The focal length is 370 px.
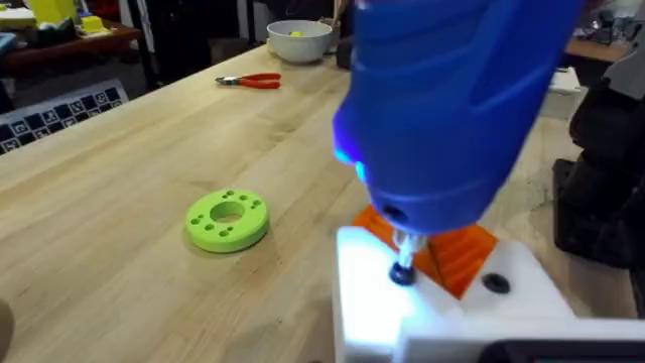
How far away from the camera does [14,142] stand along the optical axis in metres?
1.296

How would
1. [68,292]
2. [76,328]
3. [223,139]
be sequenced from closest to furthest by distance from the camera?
[76,328]
[68,292]
[223,139]

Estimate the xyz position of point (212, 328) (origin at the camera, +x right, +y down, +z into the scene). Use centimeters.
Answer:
(-9.1, 12.1, 31.2)

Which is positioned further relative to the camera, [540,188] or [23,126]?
[23,126]

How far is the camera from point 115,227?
0.406 metres

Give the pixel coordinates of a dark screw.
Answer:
(402, 272)

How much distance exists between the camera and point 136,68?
3.464m

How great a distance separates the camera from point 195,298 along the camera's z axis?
335 millimetres

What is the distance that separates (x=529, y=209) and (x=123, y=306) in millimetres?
462

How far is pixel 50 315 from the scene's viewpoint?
31.8cm

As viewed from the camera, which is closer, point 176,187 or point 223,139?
point 176,187

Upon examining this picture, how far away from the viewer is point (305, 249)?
38.9 centimetres

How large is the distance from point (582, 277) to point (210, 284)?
0.371m

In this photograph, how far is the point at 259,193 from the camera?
464 mm

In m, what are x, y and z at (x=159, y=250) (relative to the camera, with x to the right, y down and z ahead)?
(-0.166, 0.068, 0.381)

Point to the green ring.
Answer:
(227,219)

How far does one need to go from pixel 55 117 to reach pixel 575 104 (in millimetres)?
1659

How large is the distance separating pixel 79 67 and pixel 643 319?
13.786 ft

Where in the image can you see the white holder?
[443, 313]

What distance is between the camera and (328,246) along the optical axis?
1.289ft
